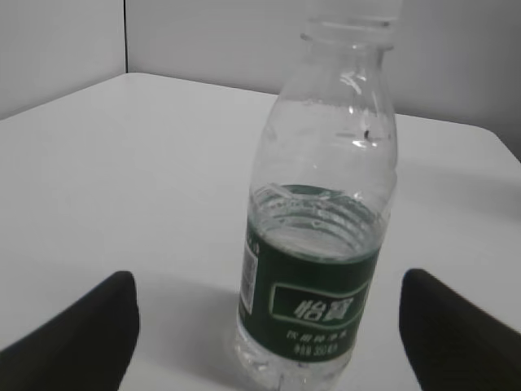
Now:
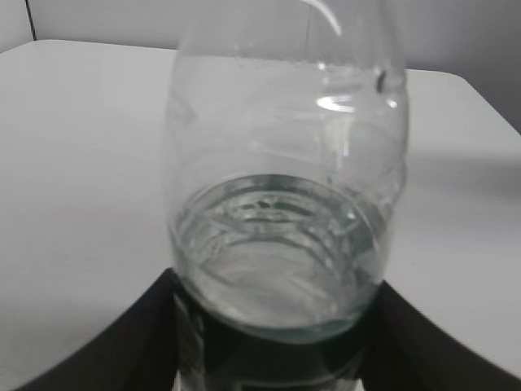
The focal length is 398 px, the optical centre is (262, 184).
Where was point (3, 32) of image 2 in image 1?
[105, 63]
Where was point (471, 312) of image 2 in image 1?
hidden
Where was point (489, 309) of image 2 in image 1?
hidden
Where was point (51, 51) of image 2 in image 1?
[145, 83]
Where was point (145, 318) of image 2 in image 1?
on the gripper
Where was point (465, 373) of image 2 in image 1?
on the gripper
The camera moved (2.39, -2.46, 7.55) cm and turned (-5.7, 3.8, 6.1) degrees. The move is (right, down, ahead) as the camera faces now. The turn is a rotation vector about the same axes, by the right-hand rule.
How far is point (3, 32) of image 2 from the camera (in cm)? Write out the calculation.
Match in image 1: (105, 63)
Lens distortion: small
Without the rotation = (105, 63) rotated by (5.7, -3.8, -6.1) degrees = (52, 34)
Shift in x = 52 − 3 = 49 px
Pixels from centre = 52 − 262 = -210 px
Depth = (focal length × move right − pixels from centre × move ahead) / shift = (398 × 2.39 − (-210) × 7.55) / 49 = (951.22 − (-1585.5)) / 49 = 2536.72 / 49 = 51.8 cm
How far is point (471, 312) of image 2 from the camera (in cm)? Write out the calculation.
Match in image 1: hidden, so can't triangulate
Depth ≈ 20.6 cm
